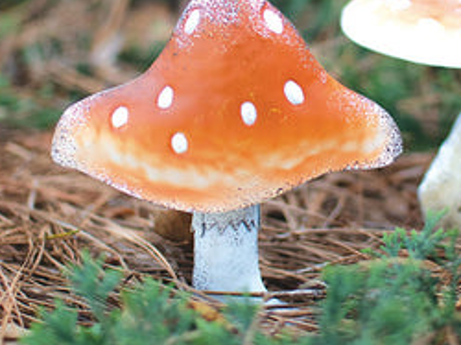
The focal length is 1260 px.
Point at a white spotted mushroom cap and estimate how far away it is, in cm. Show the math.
Position in the image: (225, 113)
Endpoints: (56, 135), (377, 106)
Apparent size = √((377 − 56)² + (135 − 106)²) = 322 px
Physical size ≈ 14.9 cm
Distance from the camera = focal length × physical size ÷ apparent size = 1260 × 14.9 ÷ 322 = 58.3 cm
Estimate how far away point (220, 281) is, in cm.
61.9
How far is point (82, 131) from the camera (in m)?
0.59
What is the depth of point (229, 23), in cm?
59.0
